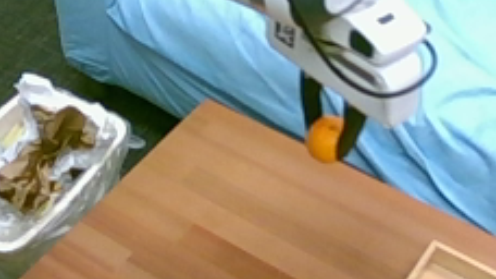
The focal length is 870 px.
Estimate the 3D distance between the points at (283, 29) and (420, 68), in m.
0.171
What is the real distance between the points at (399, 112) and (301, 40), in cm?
14.2
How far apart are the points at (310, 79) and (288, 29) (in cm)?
6.2
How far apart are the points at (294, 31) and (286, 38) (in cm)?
2.1
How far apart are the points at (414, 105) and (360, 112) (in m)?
0.074
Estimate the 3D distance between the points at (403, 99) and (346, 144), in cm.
12.7
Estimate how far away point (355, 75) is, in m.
0.886
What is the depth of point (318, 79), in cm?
95.7
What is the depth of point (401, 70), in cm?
83.7
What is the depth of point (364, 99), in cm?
89.1
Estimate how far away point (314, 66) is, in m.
0.939
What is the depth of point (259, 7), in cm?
76.9
